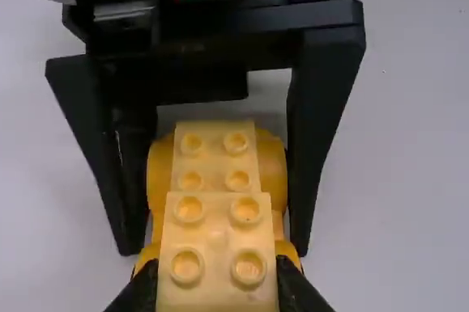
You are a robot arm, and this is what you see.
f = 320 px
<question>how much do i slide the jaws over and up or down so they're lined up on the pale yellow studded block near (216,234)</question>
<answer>Left 0.001 metres, then up 0.013 metres</answer>
